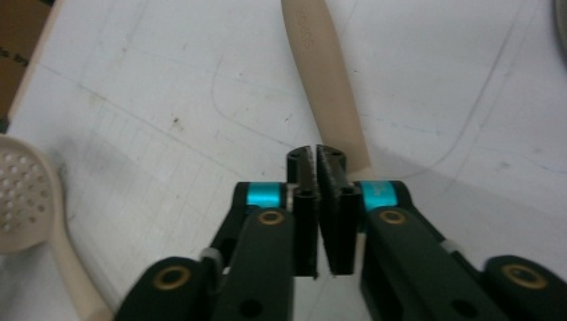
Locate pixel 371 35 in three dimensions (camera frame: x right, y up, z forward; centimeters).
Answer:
(4.1, 5.9, 13.7)

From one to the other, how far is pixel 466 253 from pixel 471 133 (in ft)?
0.143

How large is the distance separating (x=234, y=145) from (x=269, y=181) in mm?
33

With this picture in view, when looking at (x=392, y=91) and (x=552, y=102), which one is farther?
(x=392, y=91)

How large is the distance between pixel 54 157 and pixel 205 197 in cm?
21.5

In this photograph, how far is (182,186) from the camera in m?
0.181

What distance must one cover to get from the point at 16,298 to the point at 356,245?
340 mm

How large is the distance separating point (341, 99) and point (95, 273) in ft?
0.697

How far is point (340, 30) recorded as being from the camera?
0.146 meters

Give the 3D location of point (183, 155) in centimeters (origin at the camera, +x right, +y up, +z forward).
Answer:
(-6.4, 0.3, 18.6)

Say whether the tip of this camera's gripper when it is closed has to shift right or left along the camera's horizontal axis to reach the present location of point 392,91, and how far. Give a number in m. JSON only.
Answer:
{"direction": "right", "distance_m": 0.038}

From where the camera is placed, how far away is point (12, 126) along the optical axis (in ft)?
1.195

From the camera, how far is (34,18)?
1.351 metres

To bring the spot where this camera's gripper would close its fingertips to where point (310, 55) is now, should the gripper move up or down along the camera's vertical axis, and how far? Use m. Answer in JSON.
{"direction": "up", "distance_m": 0.051}

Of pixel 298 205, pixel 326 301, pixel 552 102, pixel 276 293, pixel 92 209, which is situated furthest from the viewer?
pixel 92 209

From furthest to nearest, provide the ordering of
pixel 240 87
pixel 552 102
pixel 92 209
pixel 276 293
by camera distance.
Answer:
pixel 92 209 → pixel 240 87 → pixel 552 102 → pixel 276 293

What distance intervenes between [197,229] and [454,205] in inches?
5.12

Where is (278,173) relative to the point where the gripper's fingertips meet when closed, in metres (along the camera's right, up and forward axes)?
(-0.011, 0.000, 0.034)

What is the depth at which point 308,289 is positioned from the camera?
0.126 meters

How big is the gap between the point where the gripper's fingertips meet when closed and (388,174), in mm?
35

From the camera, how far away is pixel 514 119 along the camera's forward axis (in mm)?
101

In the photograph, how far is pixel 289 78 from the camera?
0.512ft

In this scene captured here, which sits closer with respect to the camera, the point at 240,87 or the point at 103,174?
the point at 240,87

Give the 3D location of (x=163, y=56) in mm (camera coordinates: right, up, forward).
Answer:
(-92, 79, 222)

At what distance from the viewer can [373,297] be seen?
0.220ft

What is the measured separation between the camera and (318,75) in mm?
124

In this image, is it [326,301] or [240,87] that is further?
[240,87]
